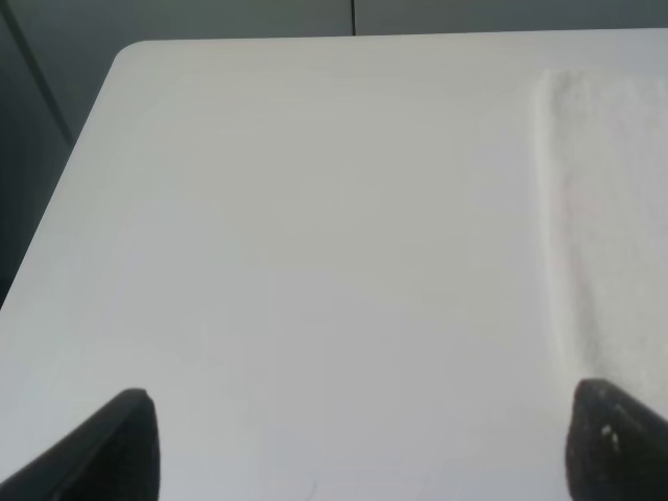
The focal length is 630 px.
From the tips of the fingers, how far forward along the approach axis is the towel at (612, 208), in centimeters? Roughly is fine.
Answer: 37 cm
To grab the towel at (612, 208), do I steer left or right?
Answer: right
